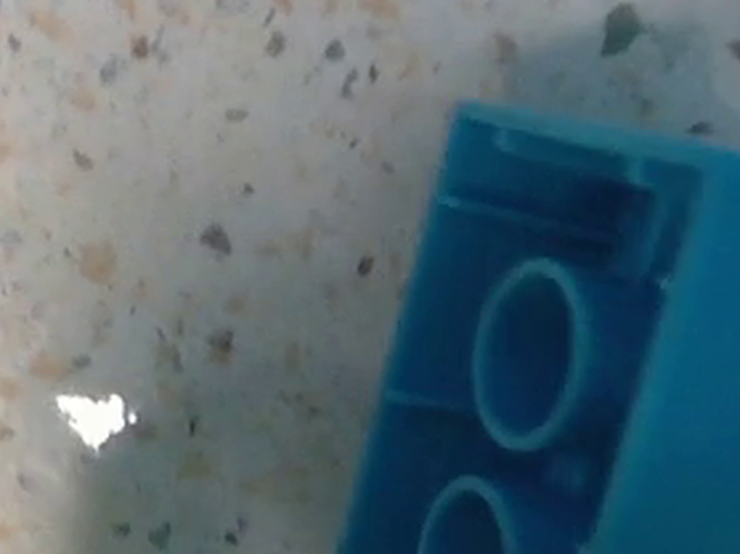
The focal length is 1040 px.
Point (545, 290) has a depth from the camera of 70 mm.
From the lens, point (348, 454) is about 95 mm away.
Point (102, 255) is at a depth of 97 mm.
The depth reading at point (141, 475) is 99 mm.
